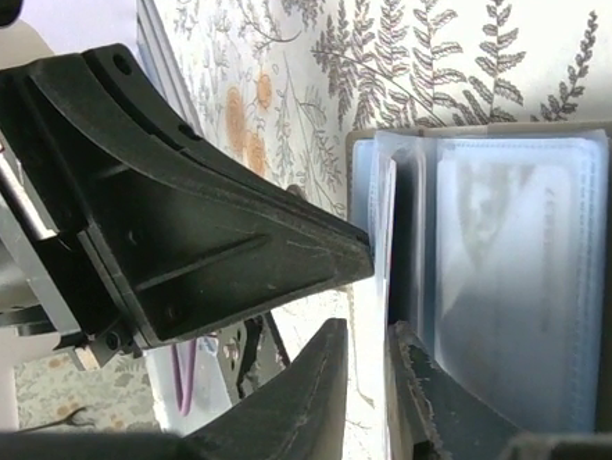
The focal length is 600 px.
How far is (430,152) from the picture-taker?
0.466 feet

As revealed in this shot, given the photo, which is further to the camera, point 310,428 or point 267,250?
point 267,250

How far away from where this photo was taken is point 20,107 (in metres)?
0.192

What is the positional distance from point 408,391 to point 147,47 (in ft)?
1.807

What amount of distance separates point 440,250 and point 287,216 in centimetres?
7.1

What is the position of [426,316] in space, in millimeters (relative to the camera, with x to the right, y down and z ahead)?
(30, 21, 145)

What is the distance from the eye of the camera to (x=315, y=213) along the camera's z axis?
204 millimetres

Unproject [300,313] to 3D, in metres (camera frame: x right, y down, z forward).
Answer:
(-0.002, 0.042, 0.300)

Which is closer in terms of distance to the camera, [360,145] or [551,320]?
[551,320]

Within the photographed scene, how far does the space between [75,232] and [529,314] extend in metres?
0.148

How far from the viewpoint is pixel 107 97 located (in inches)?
8.04

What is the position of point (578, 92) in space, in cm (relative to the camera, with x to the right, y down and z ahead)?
(5.9, -3.0, 12.7)

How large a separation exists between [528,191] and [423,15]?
87mm

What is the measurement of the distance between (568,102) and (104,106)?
14.1 centimetres

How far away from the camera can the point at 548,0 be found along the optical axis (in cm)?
13.2

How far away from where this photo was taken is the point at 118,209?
206 millimetres

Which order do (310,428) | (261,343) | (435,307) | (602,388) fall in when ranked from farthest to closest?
(261,343) > (435,307) > (602,388) > (310,428)

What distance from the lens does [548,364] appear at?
109 mm

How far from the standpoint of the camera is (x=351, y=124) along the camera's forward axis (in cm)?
22.6

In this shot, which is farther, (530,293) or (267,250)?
(267,250)

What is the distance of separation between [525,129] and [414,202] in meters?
0.034

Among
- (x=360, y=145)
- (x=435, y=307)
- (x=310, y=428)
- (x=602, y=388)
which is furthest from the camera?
(x=360, y=145)

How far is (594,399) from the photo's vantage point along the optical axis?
103 millimetres
